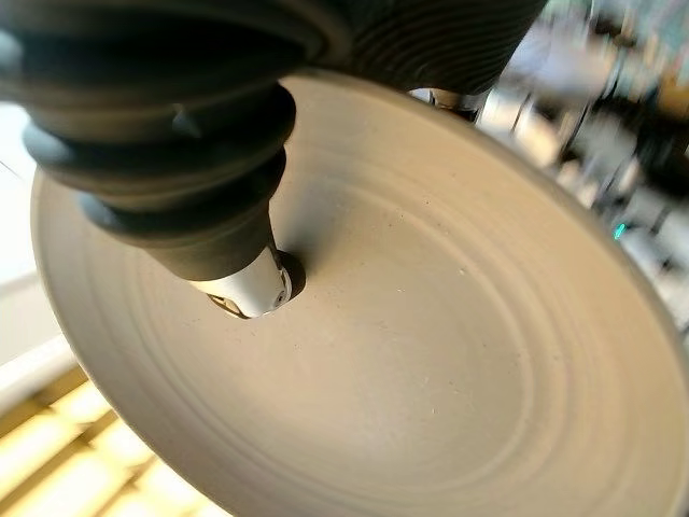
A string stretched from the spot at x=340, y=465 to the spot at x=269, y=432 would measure 0.043 m.
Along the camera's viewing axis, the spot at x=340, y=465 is 0.182 m out.
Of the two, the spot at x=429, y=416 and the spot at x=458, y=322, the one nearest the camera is the spot at x=458, y=322.
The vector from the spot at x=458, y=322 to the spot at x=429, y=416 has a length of 0.049 m.
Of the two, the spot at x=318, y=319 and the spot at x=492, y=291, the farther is the spot at x=318, y=319.
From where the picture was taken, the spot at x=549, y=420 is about 0.128 m away.
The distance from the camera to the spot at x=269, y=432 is 0.193 m.
